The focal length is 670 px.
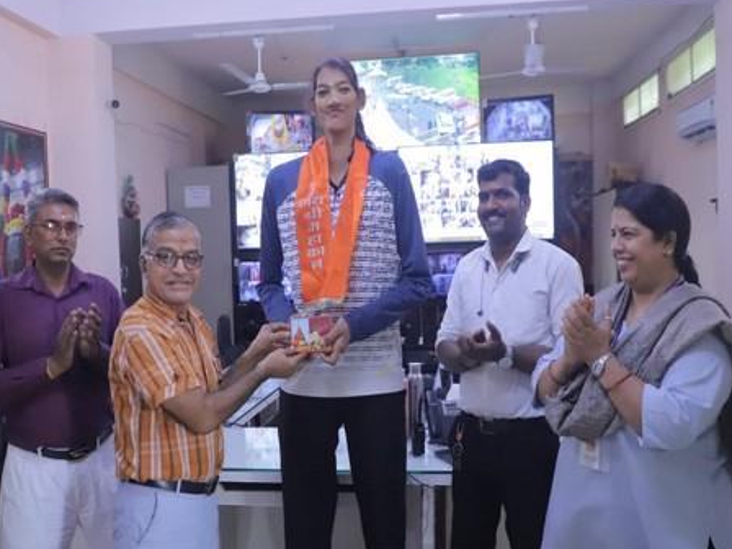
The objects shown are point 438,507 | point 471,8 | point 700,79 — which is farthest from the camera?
point 700,79

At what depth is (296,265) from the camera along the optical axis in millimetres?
1725

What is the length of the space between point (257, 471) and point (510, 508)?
80 centimetres

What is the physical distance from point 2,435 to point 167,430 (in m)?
1.38

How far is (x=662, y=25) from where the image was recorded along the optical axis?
603 centimetres

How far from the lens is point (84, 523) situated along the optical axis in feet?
6.63

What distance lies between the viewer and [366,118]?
596 centimetres

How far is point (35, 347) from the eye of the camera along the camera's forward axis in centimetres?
195

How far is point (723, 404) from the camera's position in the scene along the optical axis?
51.5 inches

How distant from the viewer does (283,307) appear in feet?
5.76

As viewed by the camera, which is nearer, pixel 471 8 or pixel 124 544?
pixel 124 544

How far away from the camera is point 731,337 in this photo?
51.1 inches

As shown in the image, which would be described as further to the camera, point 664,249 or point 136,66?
point 136,66

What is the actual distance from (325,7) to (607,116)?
4.88 meters

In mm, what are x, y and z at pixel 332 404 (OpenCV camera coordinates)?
(-84, 326, 1672)

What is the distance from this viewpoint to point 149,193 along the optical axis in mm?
6375

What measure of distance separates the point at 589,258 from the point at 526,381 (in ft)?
20.9

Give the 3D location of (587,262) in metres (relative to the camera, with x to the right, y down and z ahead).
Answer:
(2.59, -0.14, 7.84)

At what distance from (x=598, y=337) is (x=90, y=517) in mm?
1576

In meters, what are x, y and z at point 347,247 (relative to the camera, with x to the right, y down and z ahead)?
(-0.05, -0.07, 1.65)

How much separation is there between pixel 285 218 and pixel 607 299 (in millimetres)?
827

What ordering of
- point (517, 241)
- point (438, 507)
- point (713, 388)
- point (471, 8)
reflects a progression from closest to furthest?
point (713, 388) < point (517, 241) < point (438, 507) < point (471, 8)

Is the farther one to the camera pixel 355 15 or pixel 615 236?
pixel 355 15
